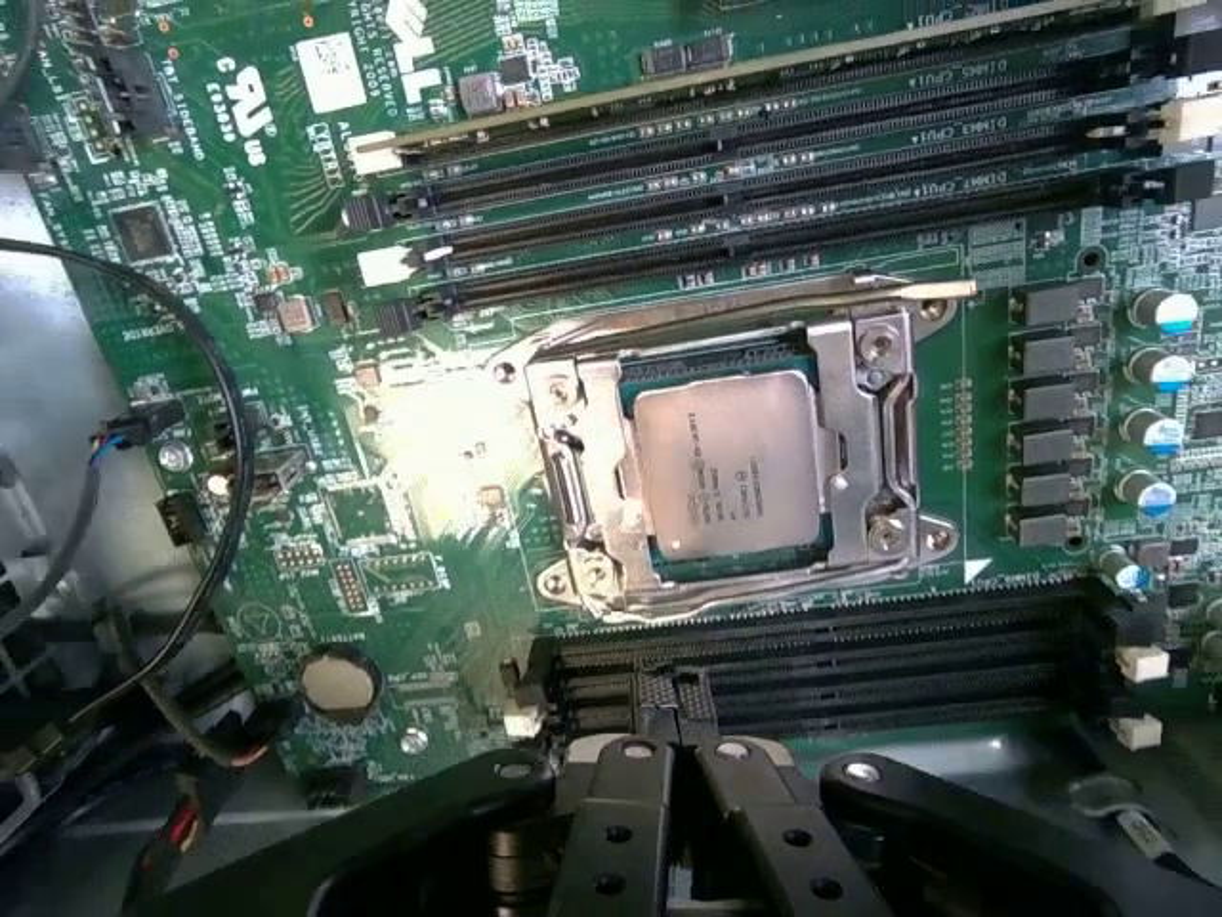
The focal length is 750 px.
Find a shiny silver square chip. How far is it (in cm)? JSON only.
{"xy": [728, 444], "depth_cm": 16.7}
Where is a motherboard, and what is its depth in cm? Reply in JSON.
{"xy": [634, 319], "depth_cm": 16.4}
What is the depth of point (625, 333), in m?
0.165
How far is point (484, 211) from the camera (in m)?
0.156
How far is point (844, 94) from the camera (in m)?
0.144
